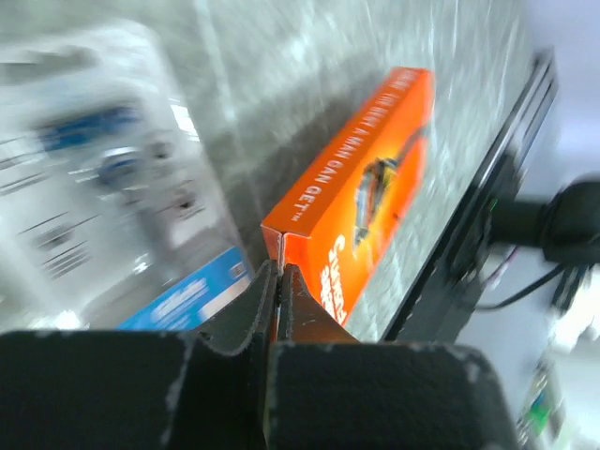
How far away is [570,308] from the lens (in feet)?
2.366

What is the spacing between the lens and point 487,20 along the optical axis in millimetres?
407

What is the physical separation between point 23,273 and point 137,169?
0.067 meters

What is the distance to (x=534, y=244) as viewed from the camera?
0.401 metres

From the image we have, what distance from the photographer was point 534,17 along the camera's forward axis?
20.36 inches

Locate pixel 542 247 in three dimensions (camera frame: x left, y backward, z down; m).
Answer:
(-0.261, -0.390, 0.022)

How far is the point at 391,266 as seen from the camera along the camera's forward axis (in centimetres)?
34.3

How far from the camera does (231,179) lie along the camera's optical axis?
218mm

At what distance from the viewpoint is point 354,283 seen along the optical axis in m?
0.216

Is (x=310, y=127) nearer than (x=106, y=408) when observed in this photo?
No

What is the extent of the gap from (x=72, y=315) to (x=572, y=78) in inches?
27.58

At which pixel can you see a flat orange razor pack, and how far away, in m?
(366, 178), 0.195 m

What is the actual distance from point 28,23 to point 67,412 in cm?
17.8

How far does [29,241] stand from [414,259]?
316mm

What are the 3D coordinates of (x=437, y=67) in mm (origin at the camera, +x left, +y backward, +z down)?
(-134, -351, -154)

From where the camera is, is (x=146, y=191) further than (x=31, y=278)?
Yes

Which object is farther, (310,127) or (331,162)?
(310,127)

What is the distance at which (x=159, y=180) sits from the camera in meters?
0.190
